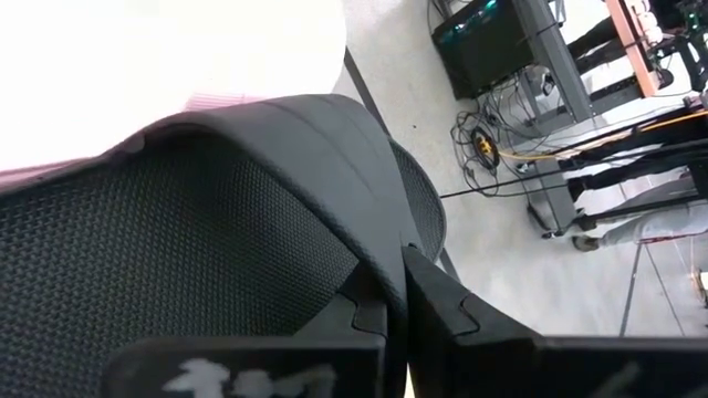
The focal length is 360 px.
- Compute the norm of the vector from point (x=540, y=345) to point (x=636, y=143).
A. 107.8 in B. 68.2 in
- A
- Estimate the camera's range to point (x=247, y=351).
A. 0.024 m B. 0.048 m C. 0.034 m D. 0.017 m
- C
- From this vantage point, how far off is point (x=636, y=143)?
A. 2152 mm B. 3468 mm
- A
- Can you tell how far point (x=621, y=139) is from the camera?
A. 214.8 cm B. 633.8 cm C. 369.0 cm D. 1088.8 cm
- A
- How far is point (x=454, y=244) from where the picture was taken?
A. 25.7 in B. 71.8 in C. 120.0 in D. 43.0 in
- B
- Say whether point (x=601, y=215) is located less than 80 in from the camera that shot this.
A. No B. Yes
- A
